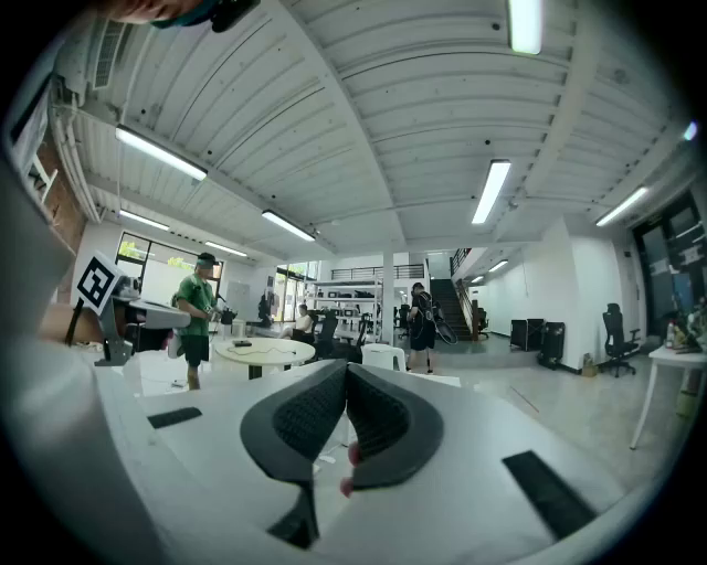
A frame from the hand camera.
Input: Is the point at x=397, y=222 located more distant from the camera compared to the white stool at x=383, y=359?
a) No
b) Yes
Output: b)
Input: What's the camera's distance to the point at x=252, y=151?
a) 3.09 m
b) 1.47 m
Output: b)
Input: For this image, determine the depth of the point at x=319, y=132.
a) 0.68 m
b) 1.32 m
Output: b)
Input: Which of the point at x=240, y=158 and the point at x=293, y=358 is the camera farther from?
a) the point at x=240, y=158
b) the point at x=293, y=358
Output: a)
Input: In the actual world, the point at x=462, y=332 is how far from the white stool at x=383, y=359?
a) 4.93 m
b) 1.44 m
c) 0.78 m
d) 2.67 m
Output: a)
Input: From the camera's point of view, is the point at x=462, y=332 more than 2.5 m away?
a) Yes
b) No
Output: a)
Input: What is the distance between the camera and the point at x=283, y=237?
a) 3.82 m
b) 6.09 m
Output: a)
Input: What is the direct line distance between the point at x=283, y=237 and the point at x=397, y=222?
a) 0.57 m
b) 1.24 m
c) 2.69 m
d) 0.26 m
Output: c)
